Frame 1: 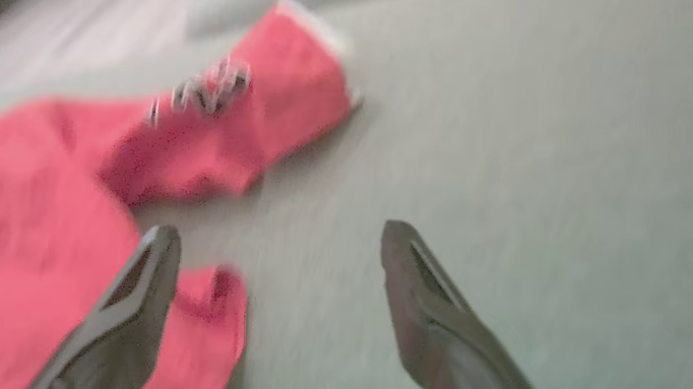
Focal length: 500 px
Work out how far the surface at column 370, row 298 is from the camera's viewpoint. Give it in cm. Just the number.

20.6

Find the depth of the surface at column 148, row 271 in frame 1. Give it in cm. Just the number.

9.2

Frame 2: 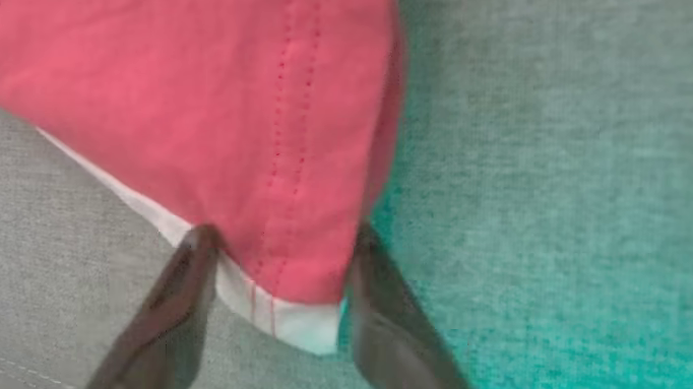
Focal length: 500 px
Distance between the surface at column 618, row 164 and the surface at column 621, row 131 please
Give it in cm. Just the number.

0.5

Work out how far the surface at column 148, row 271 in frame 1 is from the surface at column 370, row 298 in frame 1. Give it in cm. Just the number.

12.6

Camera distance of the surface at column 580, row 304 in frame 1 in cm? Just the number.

19.0

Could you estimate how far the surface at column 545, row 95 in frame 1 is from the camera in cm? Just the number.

27.4

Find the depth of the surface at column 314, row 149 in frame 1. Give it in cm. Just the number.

27.6

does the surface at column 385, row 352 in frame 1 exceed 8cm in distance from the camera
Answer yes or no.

Yes.

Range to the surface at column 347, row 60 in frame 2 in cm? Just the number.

9.4

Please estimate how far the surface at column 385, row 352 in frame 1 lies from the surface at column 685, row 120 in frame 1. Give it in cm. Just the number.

17.3

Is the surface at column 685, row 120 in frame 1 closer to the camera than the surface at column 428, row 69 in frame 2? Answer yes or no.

No.

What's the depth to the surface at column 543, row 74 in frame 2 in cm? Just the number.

8.5

